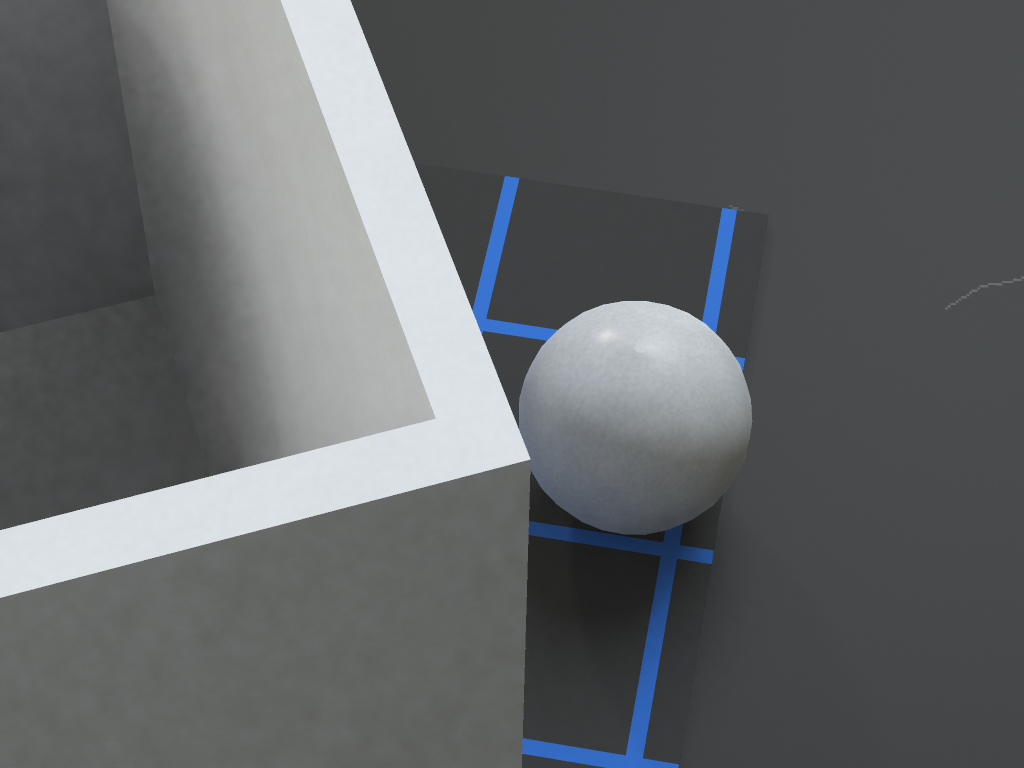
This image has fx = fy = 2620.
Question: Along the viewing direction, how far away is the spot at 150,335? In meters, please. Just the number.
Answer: 0.478

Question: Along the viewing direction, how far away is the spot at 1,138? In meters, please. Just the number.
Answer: 0.438

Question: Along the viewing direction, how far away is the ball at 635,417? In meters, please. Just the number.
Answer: 0.428

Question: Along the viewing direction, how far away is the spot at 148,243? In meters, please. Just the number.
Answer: 0.466

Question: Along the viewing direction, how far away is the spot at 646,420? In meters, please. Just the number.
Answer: 0.428

